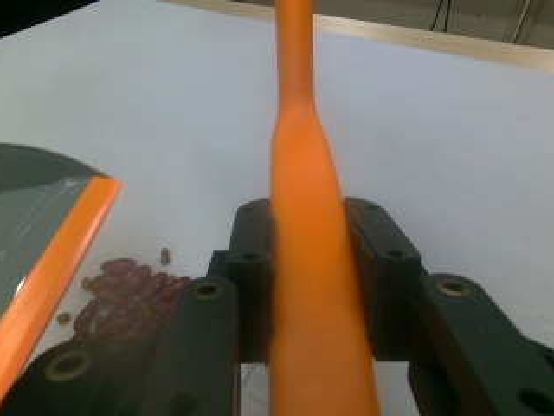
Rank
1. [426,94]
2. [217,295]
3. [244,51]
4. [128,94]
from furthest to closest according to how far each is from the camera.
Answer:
[244,51], [128,94], [426,94], [217,295]

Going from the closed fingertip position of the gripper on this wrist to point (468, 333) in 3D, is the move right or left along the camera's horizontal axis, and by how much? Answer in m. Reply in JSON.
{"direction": "right", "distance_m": 0.022}

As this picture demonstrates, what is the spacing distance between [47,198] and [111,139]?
0.06 metres

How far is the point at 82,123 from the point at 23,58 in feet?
0.59

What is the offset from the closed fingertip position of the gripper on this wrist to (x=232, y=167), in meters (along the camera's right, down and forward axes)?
(-0.035, -0.032, 0.122)

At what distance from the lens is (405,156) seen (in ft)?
0.76

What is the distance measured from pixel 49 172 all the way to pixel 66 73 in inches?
6.20

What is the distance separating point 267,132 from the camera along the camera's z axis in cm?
25.9

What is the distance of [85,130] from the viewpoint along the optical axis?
0.28m

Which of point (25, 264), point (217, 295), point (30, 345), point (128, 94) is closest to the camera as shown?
point (217, 295)

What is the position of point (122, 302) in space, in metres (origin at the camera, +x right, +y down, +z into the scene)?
(-0.070, 0.043, 0.168)

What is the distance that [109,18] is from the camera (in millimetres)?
456

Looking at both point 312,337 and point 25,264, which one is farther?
point 25,264

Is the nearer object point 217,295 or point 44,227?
point 217,295

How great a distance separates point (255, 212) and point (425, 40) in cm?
37.5

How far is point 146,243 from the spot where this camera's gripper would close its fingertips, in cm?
11.1

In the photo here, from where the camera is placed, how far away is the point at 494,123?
25.1cm

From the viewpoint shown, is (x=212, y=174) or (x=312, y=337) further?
(x=212, y=174)

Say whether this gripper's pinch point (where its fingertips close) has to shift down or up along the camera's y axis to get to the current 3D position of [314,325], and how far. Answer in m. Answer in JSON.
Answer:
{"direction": "down", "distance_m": 0.018}

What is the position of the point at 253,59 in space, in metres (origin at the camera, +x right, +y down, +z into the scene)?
(-0.022, -0.136, 0.344)

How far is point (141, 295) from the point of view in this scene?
0.17m

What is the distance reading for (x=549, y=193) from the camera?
0.667 ft

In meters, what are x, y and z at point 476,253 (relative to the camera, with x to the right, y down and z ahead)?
(0.094, 0.022, 0.178)

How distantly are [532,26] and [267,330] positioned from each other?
1.48m

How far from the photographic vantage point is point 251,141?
25.2cm

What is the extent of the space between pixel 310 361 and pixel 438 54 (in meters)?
0.33

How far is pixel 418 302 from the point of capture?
72mm
